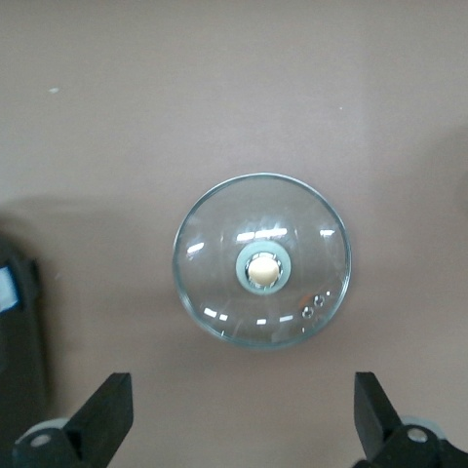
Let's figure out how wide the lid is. Around 23.8 cm, I'd say.
